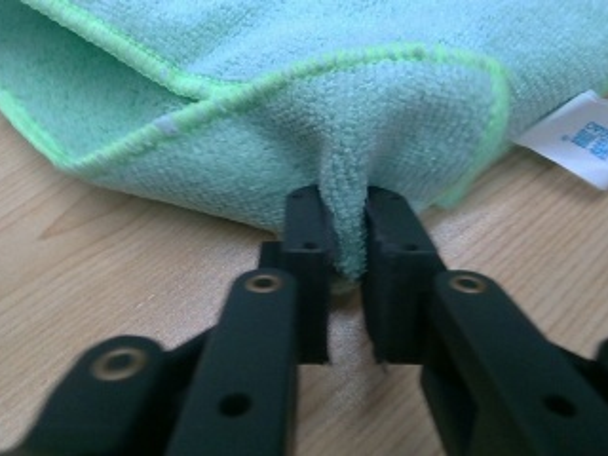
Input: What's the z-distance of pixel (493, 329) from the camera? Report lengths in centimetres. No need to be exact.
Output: ~6 centimetres.
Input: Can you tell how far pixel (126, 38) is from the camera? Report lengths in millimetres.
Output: ~106 millimetres.
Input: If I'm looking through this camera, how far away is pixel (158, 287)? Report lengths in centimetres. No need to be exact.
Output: ~11 centimetres.
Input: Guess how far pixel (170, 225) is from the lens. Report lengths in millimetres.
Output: ~122 millimetres.
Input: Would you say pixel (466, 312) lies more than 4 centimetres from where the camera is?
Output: Yes.
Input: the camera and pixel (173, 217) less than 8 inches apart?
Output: Yes.
